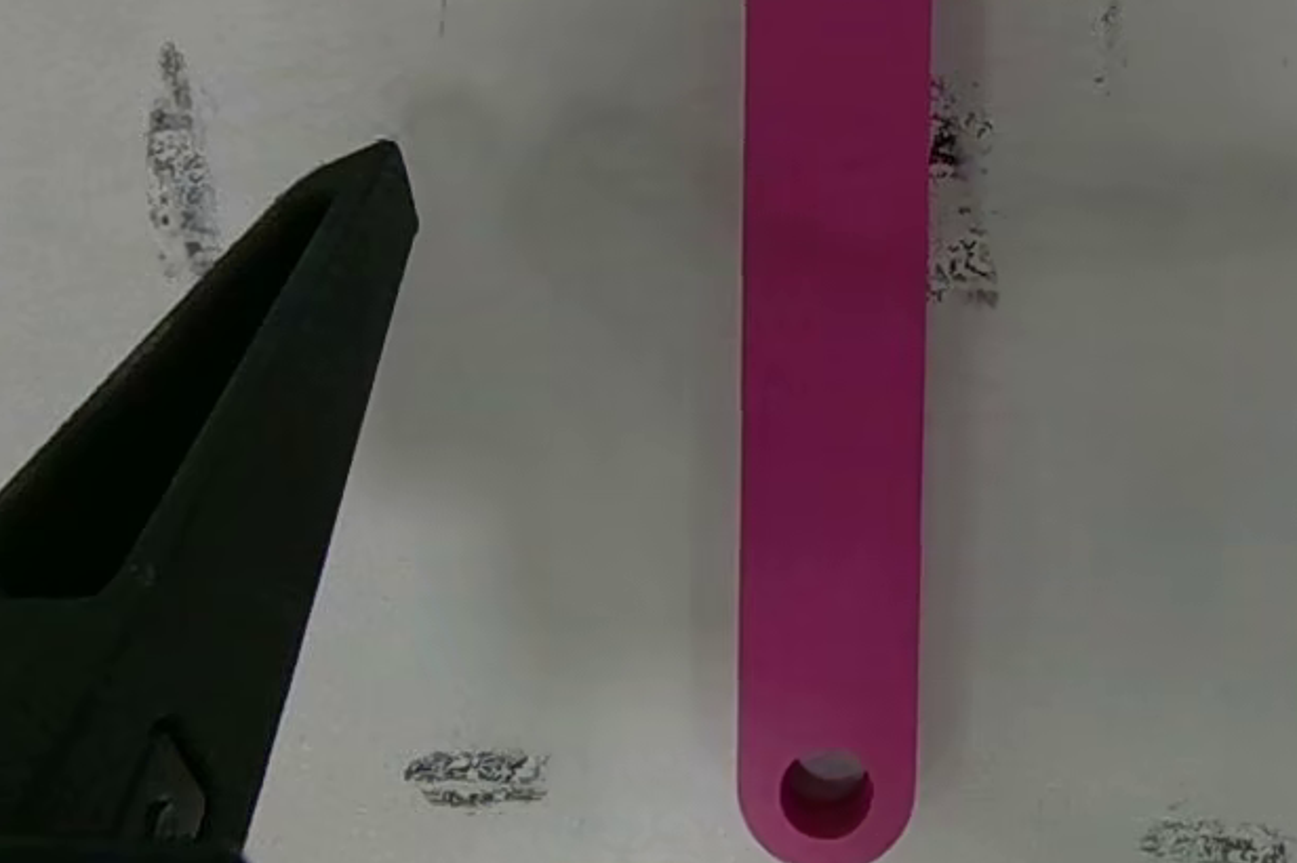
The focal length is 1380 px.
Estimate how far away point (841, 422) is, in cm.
13.3
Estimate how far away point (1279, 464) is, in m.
0.139
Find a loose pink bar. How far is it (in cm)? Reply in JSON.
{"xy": [836, 203], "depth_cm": 13.2}
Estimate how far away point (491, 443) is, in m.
0.140
